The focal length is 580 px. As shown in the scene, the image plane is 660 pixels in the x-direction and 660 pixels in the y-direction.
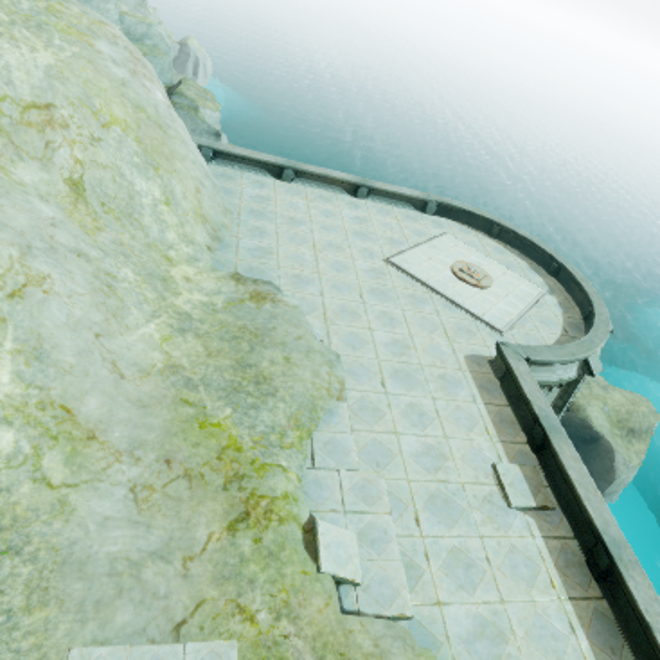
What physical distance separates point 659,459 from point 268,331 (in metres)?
33.9

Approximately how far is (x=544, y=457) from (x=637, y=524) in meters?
20.0

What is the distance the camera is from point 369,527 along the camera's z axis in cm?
1332

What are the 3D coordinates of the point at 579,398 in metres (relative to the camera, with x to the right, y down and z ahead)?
(14.04, 3.75, 31.38)

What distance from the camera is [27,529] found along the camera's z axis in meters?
11.1

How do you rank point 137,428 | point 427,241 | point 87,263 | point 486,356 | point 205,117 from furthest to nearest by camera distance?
point 205,117
point 427,241
point 486,356
point 87,263
point 137,428

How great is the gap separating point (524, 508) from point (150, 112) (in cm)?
1780

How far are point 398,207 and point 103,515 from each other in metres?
20.6

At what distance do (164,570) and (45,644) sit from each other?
6.06ft

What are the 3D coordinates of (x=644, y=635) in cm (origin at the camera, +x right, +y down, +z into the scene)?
(671, 637, 1241)

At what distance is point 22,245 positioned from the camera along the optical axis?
13906mm

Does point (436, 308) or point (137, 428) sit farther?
point (436, 308)

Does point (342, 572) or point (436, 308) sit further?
point (436, 308)

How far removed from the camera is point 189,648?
33.3 feet

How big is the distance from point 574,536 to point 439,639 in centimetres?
489

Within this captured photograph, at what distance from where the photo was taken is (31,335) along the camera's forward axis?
43.3 feet

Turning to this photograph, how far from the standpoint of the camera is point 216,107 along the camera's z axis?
2923 centimetres

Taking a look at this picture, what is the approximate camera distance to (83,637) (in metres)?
10.1

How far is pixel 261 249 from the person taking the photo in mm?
21578

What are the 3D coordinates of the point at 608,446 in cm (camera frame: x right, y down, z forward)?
(1485, 611, 2992)

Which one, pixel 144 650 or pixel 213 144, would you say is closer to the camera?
pixel 144 650

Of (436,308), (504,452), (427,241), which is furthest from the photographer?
(427,241)

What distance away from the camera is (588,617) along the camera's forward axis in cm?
1298
